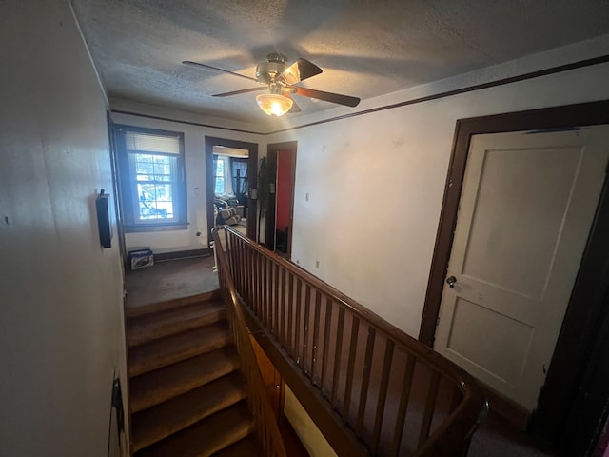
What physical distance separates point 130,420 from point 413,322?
8.30 ft

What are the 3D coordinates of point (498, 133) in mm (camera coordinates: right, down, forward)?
(1349, -660, 1635)

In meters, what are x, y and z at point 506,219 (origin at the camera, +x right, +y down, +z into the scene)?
(1.39, -0.06, 1.62)

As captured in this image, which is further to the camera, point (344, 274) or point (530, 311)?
point (344, 274)

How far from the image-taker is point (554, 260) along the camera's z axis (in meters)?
1.43

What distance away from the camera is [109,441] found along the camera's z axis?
106cm

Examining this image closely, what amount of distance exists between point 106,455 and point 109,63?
2.68m

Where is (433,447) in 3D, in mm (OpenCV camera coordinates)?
(365, 621, 664)

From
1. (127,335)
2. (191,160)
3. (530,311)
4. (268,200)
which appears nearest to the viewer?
(530,311)

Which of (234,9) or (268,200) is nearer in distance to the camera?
(234,9)

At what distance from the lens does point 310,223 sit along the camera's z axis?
11.6 feet

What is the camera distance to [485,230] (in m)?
1.72

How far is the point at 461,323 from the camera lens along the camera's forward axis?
1867mm

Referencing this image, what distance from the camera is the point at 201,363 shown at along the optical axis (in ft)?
7.64

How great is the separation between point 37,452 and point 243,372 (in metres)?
2.19

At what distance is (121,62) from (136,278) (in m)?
2.44

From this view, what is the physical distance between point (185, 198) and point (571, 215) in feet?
14.0

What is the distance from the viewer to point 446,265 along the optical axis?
6.37 feet

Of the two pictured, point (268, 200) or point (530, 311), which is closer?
point (530, 311)

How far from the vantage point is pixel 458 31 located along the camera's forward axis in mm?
1312

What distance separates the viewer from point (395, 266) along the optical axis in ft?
7.77

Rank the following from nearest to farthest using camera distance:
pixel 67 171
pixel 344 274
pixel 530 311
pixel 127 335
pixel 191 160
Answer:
1. pixel 67 171
2. pixel 530 311
3. pixel 127 335
4. pixel 344 274
5. pixel 191 160

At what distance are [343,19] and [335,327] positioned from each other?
247cm
